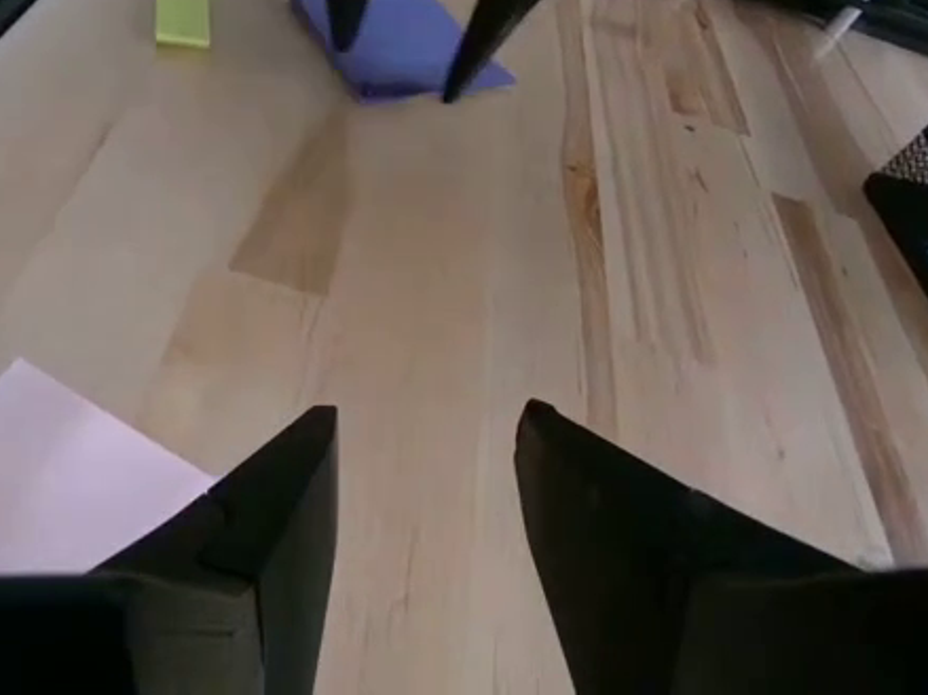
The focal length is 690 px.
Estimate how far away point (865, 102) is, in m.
0.395
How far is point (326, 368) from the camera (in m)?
0.195
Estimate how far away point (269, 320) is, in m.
0.200
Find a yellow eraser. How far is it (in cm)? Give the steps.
Pixel: (180, 11)
Edges: (155, 12), (208, 12)
Apparent span = 208 - 155 = 53 px
Actual span ~ 2.1 cm
Distance from the camera = focal length * actual span / apparent span = 690 * 2.1 / 53 = 27.3 cm
